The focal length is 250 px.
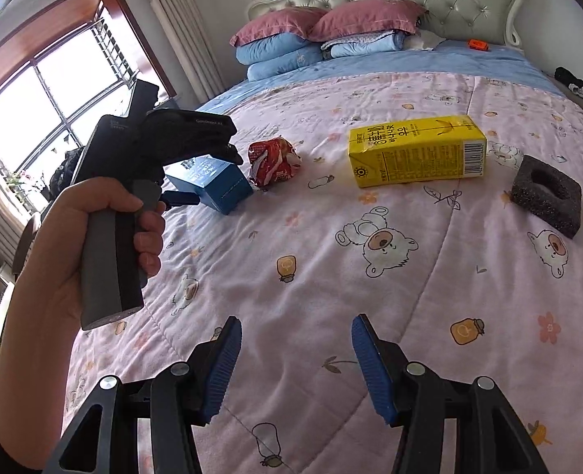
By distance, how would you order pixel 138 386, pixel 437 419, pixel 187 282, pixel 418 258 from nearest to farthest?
pixel 437 419, pixel 138 386, pixel 418 258, pixel 187 282

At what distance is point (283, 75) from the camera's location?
1204 millimetres

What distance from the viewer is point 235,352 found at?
0.349ft

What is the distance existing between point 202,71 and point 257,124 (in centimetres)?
184.5

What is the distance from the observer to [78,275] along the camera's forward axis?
10.2 cm

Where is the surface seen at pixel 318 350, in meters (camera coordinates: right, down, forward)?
(0.015, 0.062, 0.128)

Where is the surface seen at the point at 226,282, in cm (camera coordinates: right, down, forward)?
(-5.1, 3.5, 19.2)

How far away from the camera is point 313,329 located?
0.138m

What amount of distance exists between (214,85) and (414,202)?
7.416 ft

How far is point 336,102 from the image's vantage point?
423 mm

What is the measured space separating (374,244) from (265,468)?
0.504 ft

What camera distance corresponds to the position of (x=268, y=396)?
0.385ft

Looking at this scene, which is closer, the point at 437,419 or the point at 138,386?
the point at 437,419

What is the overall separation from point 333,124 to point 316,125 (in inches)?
1.15

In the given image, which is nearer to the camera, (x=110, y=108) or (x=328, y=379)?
(x=328, y=379)

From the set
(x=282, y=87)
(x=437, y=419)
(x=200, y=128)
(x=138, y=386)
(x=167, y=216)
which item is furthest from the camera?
(x=282, y=87)

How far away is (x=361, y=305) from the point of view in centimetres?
13.9

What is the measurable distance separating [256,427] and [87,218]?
0.155 metres

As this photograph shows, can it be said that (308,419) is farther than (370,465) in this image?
Yes

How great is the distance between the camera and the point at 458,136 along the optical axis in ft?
0.511

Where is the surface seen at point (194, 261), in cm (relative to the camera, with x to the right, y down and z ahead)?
(-9.5, 2.2, 23.3)

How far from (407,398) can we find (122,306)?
0.451 feet

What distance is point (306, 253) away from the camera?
7.25 inches
